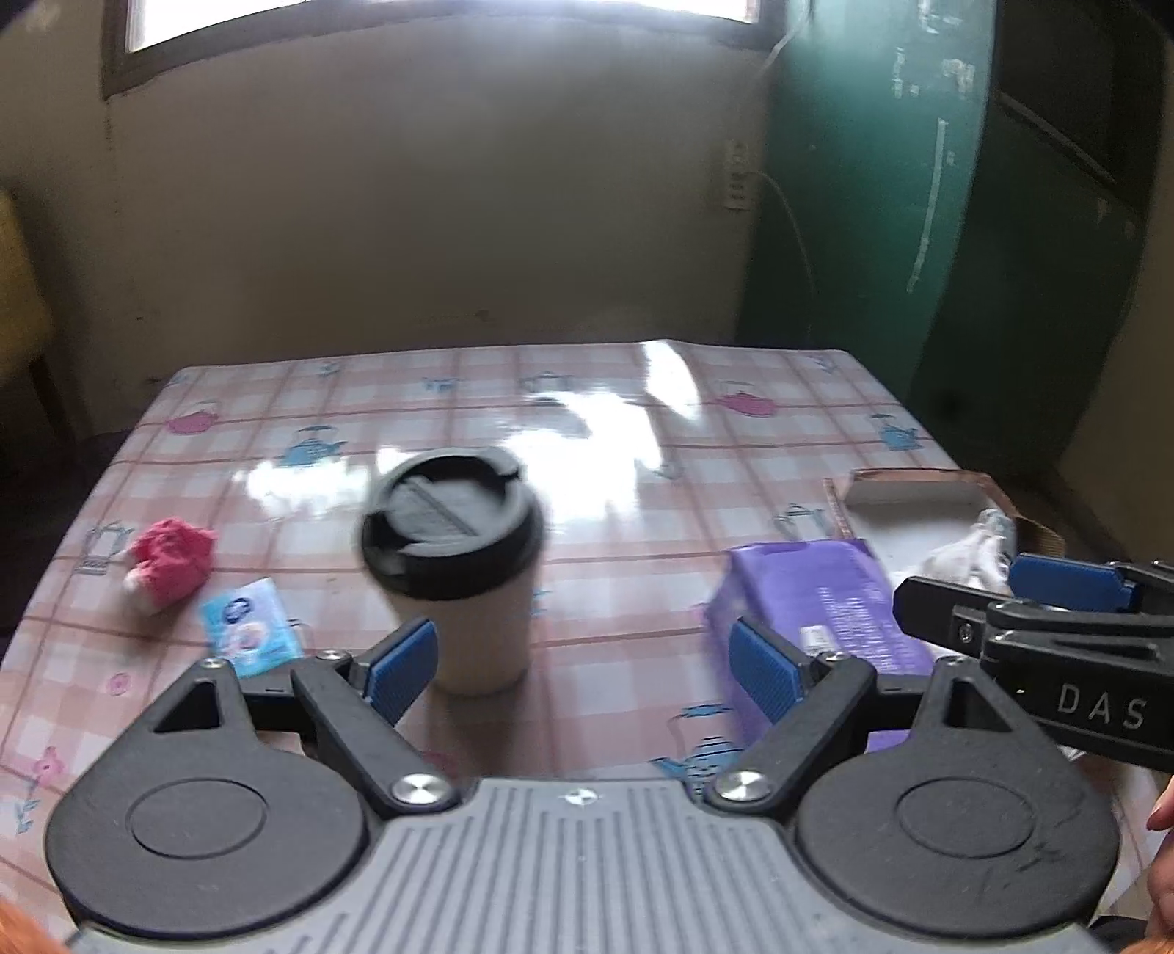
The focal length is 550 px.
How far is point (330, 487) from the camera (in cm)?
38.6
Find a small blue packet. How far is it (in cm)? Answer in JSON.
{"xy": [249, 635], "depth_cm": 25.8}
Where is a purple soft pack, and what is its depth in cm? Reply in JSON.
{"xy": [815, 609], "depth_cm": 24.2}
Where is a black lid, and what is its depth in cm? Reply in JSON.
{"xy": [456, 573], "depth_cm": 19.8}
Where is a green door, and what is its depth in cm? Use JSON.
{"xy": [866, 183], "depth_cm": 70.6}
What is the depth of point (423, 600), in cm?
20.0
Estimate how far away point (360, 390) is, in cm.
48.7
